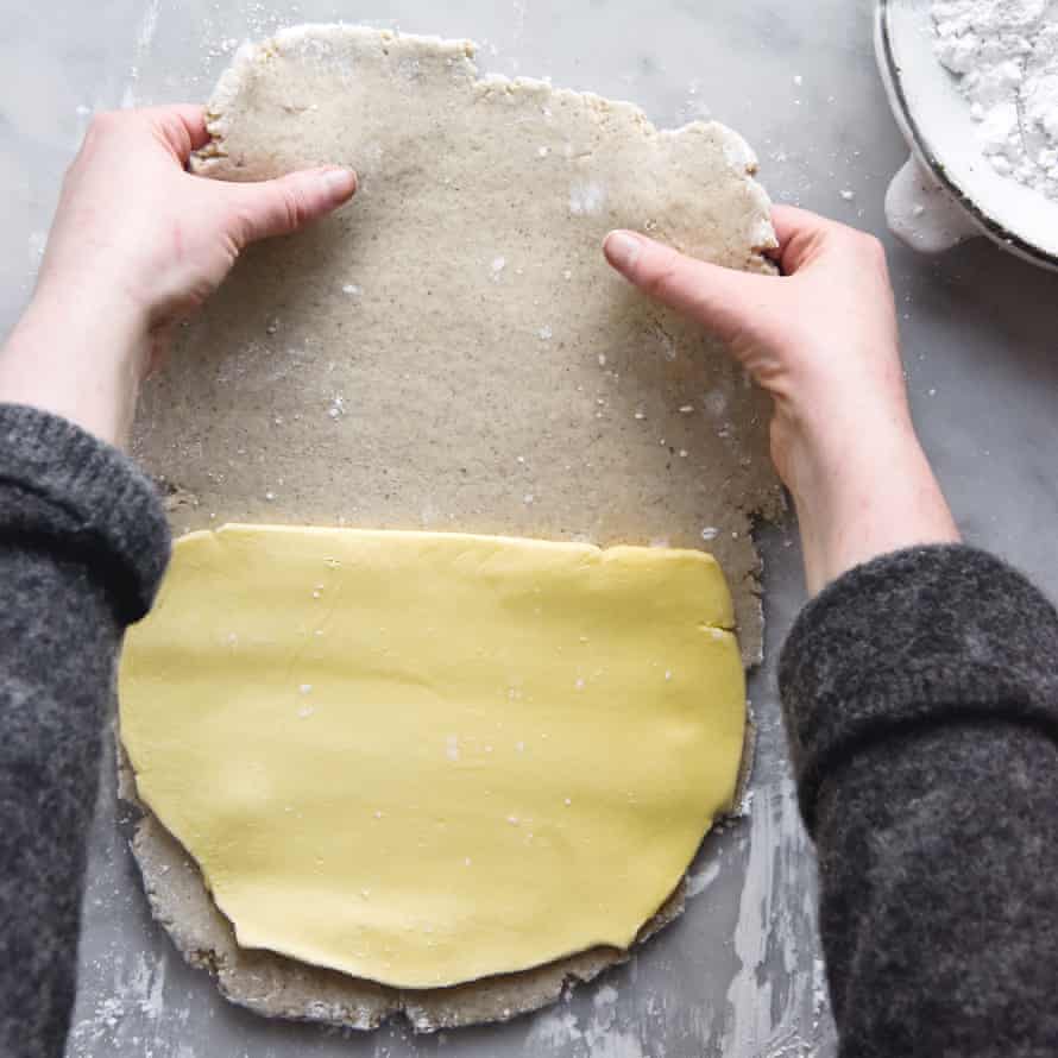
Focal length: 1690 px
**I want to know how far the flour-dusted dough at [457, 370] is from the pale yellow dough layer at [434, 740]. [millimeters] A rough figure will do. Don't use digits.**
one hundred fifty-five millimetres

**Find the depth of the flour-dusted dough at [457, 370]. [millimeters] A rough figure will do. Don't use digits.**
seven hundred eleven millimetres

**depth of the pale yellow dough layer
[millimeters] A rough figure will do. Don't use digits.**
seven hundred millimetres

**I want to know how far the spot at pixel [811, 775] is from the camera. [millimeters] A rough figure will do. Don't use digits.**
five hundred eighty-nine millimetres

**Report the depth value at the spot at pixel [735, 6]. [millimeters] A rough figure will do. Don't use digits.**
seven hundred sixty-four millimetres

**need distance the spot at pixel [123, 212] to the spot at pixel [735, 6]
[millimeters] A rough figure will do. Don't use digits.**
two hundred ninety-four millimetres

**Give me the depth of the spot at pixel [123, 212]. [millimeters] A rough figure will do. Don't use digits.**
six hundred sixty-one millimetres

